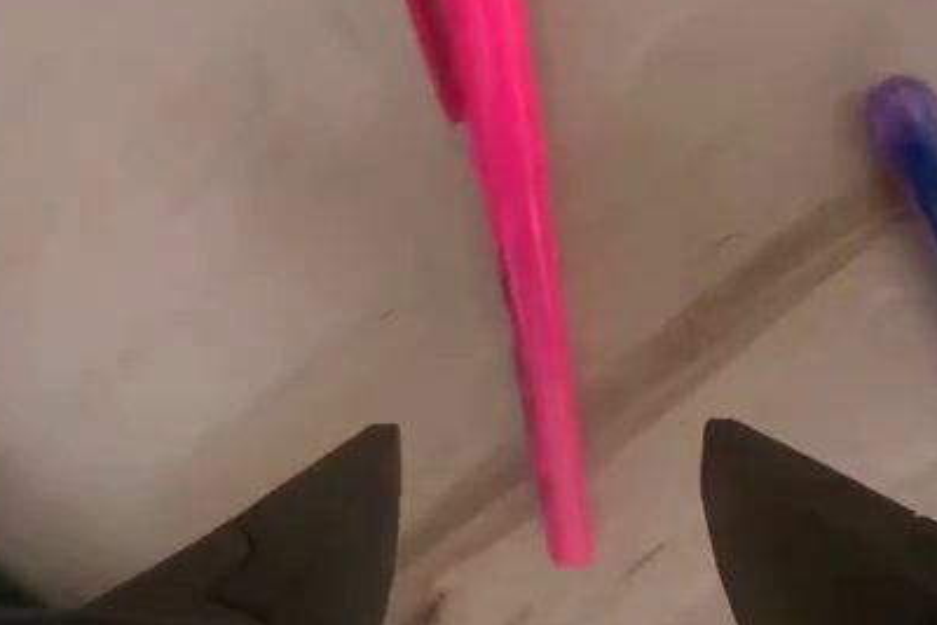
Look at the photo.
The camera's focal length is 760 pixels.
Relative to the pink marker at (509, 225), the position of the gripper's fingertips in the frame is lower.
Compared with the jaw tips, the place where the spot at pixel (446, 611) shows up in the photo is lower.
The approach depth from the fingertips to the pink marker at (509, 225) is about 0.9 inches.
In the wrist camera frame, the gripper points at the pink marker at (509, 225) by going up.
